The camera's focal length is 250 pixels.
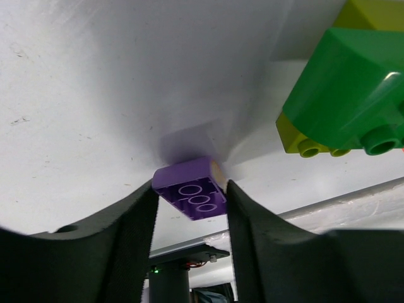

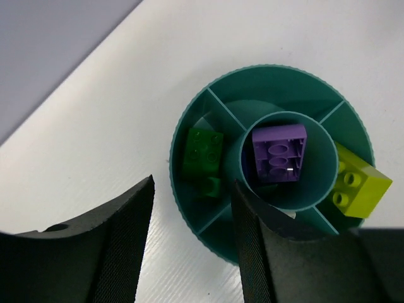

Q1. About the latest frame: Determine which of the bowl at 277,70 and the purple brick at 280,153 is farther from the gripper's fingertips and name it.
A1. bowl

